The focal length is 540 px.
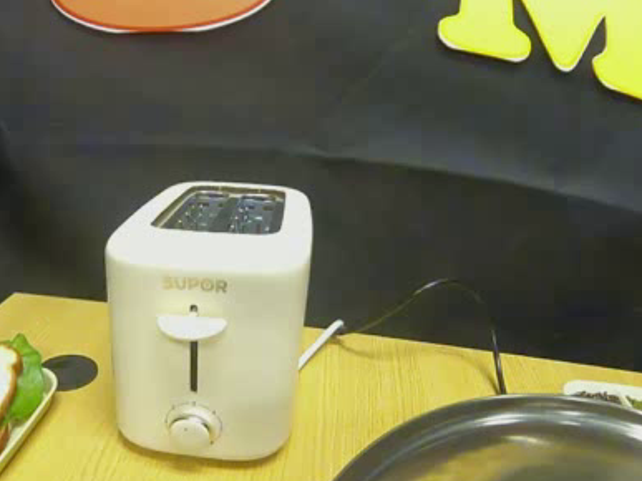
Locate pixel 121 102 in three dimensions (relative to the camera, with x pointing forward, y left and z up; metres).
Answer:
(0.529, 0.202, 0.179)

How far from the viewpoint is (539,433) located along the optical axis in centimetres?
23.0

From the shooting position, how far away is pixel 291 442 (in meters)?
0.337

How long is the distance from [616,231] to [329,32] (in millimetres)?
431

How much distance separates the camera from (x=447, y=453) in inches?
8.41

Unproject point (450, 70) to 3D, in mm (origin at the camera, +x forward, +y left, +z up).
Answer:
(581, -154, 230)

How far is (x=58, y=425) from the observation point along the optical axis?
310mm

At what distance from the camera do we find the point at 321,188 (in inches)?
22.97

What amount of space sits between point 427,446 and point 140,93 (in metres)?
0.487

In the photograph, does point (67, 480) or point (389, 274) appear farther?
point (389, 274)

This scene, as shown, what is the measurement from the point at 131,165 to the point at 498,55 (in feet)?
1.448

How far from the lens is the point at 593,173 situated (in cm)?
60.6

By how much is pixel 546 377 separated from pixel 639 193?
32.0 centimetres

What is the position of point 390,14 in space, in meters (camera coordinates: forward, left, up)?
(0.552, -0.088, 0.296)

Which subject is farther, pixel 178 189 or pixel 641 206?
pixel 641 206

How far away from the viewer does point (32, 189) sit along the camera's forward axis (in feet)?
1.760

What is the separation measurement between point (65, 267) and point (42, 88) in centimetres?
24.1

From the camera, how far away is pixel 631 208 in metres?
0.605

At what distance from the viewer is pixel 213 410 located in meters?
0.289

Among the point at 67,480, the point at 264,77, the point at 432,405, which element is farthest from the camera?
the point at 264,77

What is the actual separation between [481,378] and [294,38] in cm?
43.5

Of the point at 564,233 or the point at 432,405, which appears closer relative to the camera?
the point at 432,405

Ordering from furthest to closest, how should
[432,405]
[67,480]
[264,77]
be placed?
[264,77] > [432,405] > [67,480]
